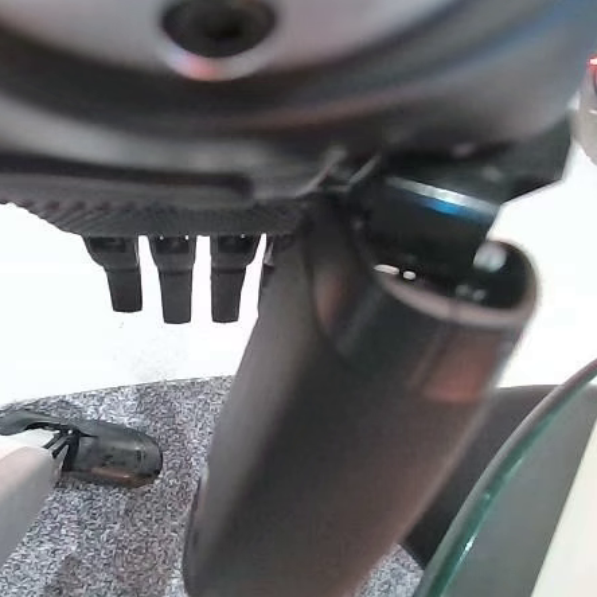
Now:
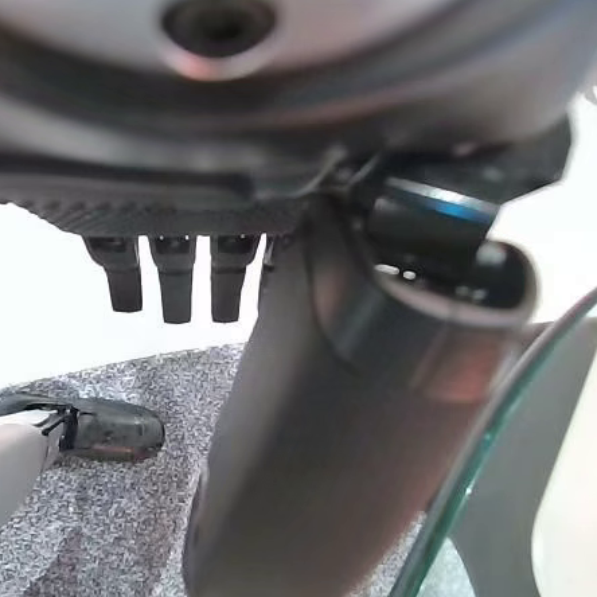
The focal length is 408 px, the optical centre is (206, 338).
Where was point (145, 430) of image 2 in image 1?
[144, 457]
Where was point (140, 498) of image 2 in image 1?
[133, 525]
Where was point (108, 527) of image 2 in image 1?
[98, 553]
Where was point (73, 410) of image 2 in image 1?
[75, 432]
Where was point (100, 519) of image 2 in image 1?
[91, 544]
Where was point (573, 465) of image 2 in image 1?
[565, 538]
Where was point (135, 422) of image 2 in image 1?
[134, 448]
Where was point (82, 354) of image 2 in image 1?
[88, 375]
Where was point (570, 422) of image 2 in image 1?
[564, 495]
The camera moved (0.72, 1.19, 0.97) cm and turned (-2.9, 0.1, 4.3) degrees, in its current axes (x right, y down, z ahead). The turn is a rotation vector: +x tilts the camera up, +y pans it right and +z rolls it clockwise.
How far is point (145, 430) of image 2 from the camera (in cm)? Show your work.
Match in image 1: (144, 457)
Lens distortion: small
With the camera's turn undone = (144, 457) rotated by (2.9, -0.1, -4.3) degrees = (152, 439)
Parallax in y = 439 - 430 = 9 px, too small to triangulate
Estimated depth: about 49.0 cm
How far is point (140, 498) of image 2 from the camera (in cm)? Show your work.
Match in image 1: (133, 525)
Lens distortion: small
With the camera's turn undone = (133, 525) rotated by (2.9, -0.1, -4.3) degrees = (147, 505)
Parallax in x = 147 - 140 = 7 px, too small to triangulate
Estimated depth: about 49.4 cm
